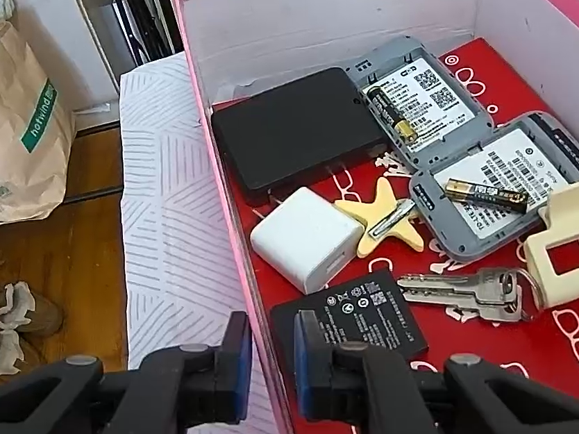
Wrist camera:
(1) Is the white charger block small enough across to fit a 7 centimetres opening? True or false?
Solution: true
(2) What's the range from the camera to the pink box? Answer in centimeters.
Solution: 29.9
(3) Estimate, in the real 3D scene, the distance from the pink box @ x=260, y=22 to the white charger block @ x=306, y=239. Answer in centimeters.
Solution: 13.8
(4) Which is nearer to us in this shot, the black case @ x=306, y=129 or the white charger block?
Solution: white charger block
